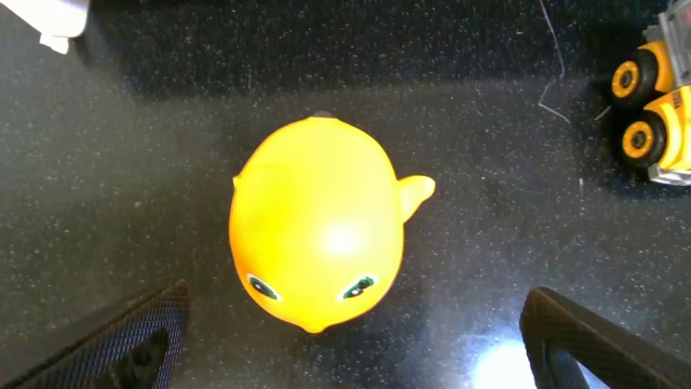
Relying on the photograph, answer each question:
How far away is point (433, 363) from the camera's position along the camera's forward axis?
0.692ft

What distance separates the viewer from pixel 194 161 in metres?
0.26

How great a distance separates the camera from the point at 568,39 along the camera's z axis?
257 millimetres

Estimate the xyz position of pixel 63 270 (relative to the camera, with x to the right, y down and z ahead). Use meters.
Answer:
(-0.192, 0.053, 0.242)

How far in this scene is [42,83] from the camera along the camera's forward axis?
283 millimetres

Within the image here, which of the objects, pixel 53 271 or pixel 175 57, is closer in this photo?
pixel 53 271

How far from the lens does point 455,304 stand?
0.22 metres

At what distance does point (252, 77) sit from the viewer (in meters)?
0.27

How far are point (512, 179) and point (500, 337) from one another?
0.10 meters

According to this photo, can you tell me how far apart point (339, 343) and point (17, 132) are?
295 millimetres

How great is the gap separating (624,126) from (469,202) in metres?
0.12

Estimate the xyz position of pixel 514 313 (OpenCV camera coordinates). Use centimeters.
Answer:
(10.9, 7.3, 21.4)

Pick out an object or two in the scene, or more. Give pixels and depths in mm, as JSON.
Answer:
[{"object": "orange round toy", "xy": [319, 233], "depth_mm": 97}]

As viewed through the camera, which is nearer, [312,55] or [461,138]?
[461,138]

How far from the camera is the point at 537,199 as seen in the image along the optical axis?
0.23m

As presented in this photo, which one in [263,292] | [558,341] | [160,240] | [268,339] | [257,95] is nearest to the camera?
[558,341]

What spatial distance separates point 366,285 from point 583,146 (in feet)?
0.70

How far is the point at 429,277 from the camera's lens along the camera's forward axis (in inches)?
8.79
